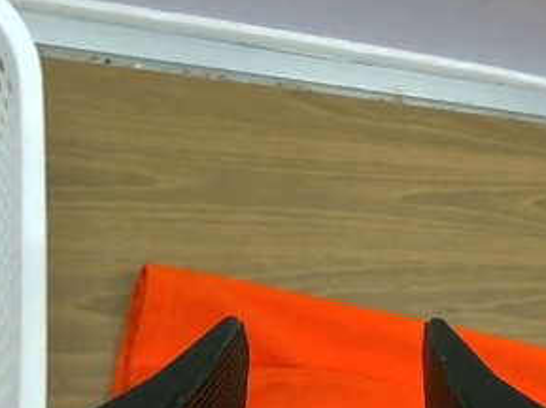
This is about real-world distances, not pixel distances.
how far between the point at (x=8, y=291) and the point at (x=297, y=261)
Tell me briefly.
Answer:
About 0.158 m.
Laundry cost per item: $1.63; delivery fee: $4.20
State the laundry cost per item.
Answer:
$1.63 per item
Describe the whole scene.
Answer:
A bright orange-red piece of fabric lies on a brown wood-grain surface, with two black ribbed gripper fingers over it at the bottom. Part of a white perforated object shows along the left edge. A white strip and a pale greyish-purple area run across the top.
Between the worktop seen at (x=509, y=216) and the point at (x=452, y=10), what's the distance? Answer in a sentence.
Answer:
It comes to 0.141 m.
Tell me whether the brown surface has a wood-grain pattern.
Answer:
Yes, the brown surface has a wood-grain pattern.
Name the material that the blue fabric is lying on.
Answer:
The fabric is bright orange-red, not blue; it lies on a wood-look surface.
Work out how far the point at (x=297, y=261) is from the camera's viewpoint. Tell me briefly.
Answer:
Somewhere near 0.417 m.
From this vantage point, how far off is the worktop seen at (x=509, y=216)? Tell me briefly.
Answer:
Depth: 0.471 m.
